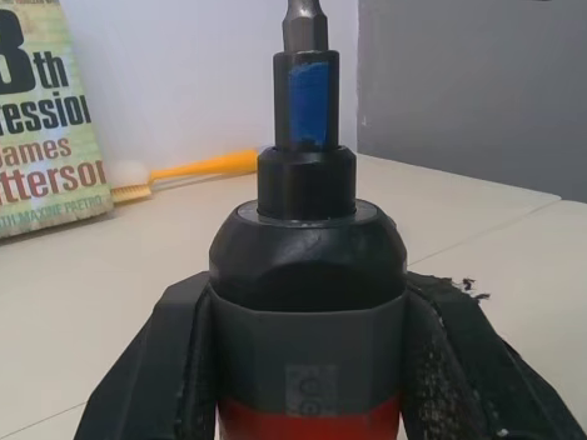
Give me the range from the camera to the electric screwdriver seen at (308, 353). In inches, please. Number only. 3
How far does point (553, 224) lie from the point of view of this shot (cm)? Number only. 48
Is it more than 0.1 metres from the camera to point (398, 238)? No
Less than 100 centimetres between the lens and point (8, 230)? Yes
